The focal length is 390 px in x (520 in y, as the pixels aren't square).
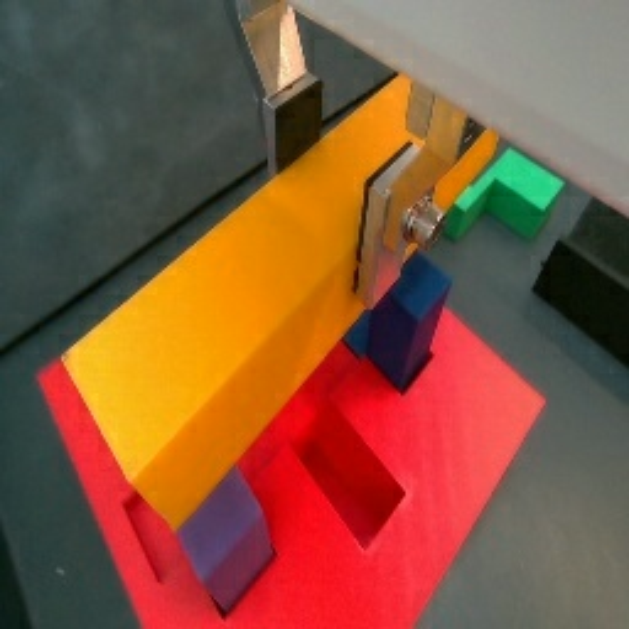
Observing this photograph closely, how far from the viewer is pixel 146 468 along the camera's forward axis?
88mm

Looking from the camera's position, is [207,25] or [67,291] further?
[207,25]

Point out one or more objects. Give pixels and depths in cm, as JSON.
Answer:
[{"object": "board", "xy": [468, 431], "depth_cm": 23.0}, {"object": "purple post", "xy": [229, 536], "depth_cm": 15.1}, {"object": "blue post", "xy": [409, 320], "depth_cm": 20.3}]

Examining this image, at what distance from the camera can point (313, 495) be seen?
0.21 meters

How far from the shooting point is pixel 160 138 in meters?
0.37

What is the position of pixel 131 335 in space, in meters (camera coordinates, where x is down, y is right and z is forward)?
(0.004, -0.047, 0.103)

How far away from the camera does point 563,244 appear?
0.31m

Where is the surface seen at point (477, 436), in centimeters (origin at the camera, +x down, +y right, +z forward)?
(5.3, 10.2, 22.8)

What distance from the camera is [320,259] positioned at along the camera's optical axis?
119mm

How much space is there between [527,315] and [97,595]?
0.36m

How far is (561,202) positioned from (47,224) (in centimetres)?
50.2

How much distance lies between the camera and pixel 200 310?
0.356 feet

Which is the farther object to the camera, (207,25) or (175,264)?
(207,25)

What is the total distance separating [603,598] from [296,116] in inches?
11.00

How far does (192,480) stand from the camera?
10.6 centimetres

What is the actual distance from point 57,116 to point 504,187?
0.41 m

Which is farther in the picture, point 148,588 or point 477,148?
point 148,588

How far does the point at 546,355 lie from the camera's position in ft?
1.04
